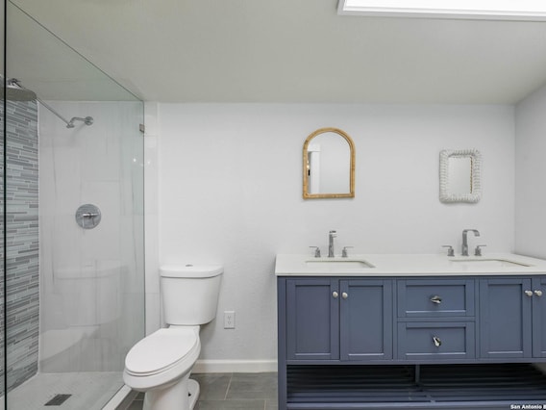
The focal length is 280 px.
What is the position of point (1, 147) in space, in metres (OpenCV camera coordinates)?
(-1.20, -0.25, 1.31)

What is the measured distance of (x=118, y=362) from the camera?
70.4 inches

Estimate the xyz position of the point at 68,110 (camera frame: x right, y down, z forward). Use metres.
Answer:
(-1.00, -0.47, 1.45)

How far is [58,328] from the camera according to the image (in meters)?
1.42

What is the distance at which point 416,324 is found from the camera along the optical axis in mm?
1489

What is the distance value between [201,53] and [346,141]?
1.10 m

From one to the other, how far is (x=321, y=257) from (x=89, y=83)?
1.72 m

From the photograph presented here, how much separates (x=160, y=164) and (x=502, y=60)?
2.25 meters

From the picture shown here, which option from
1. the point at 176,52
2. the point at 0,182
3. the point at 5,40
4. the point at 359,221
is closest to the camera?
the point at 5,40

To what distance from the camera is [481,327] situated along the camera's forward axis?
1.48 m

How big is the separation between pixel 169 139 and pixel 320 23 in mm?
1263

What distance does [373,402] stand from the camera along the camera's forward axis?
1.52 meters

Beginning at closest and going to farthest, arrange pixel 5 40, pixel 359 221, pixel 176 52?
pixel 5 40 → pixel 176 52 → pixel 359 221

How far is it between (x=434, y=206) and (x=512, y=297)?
0.74 metres

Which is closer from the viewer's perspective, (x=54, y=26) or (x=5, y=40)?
(x=5, y=40)

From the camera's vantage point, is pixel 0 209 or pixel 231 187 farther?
pixel 231 187

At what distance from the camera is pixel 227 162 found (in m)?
2.06

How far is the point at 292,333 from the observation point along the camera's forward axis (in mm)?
1510

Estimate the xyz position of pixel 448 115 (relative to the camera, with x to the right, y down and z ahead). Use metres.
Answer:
(1.28, -0.65, 2.00)

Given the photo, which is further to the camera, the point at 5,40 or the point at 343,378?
the point at 343,378

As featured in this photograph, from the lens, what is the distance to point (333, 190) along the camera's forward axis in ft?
6.64

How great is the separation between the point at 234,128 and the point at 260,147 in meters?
0.23

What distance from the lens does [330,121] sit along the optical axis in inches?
79.9
